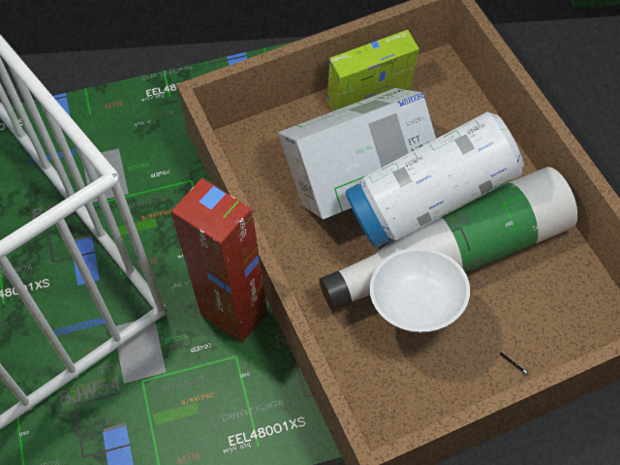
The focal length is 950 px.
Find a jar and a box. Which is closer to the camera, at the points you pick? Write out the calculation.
Jar: at (436, 179), depth: about 77.3 cm
Box: at (222, 258), depth: about 69.7 cm
Comparison: 69.7 < 77.3
Answer: box
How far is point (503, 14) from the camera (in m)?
2.22
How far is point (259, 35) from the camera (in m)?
2.21
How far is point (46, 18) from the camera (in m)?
2.25
